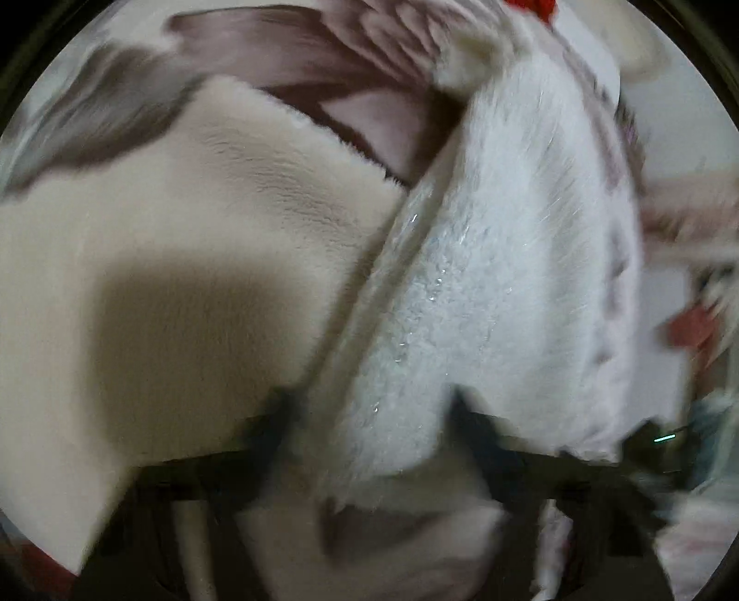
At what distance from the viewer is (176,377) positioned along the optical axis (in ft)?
0.254

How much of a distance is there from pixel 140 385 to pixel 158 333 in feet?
0.069

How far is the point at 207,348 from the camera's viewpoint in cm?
8.2

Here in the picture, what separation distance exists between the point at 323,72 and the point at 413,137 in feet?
0.156

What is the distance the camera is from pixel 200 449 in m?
0.081

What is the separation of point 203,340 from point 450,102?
154 millimetres

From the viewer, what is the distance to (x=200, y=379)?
8.1 centimetres

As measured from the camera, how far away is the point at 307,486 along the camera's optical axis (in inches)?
3.71

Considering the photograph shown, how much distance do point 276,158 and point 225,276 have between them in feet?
0.139

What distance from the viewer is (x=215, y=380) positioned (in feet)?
0.273

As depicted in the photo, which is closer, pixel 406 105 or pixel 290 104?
pixel 290 104

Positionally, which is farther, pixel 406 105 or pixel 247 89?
pixel 406 105

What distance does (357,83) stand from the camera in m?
0.088

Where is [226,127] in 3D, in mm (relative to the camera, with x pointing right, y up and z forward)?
(-50, 63, 71)

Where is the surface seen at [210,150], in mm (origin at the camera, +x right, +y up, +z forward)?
(-54, 54, 71)

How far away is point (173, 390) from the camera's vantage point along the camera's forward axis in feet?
0.252
